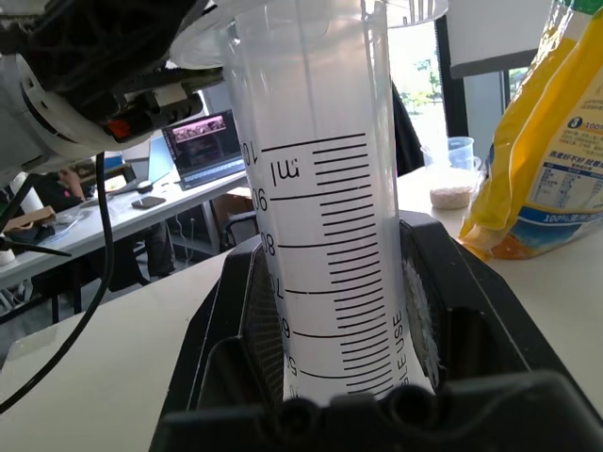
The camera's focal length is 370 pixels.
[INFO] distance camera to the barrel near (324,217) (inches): 2.9
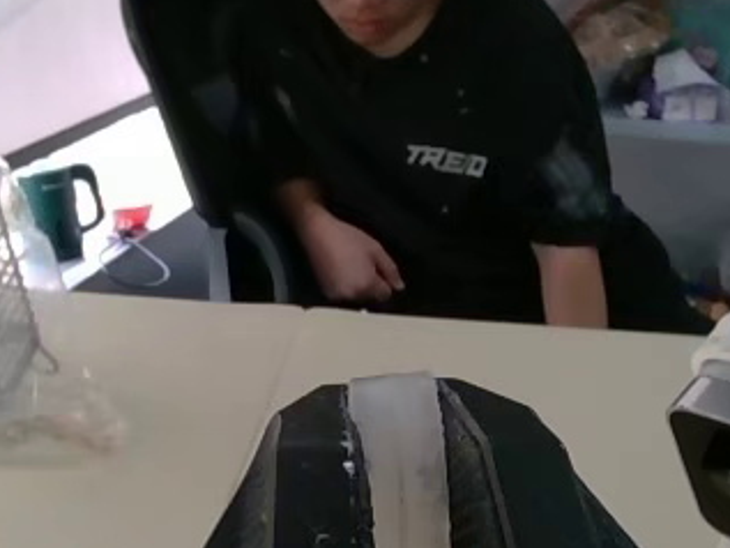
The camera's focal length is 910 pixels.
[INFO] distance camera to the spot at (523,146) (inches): 39.4
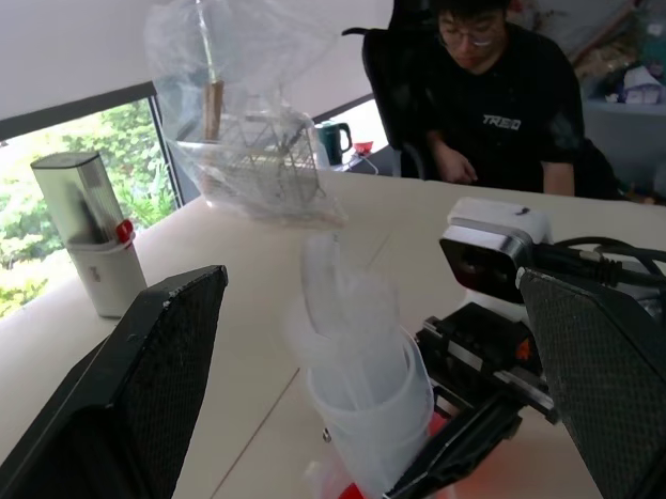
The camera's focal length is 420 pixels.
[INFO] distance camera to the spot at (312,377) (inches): 6.4
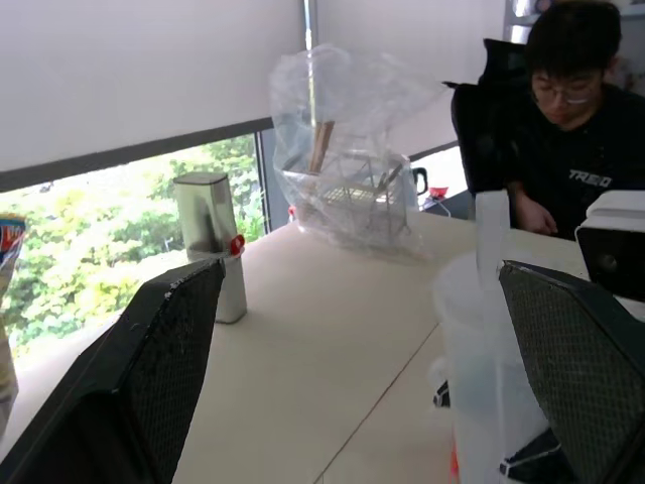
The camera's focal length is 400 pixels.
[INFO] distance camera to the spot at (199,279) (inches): 3.4
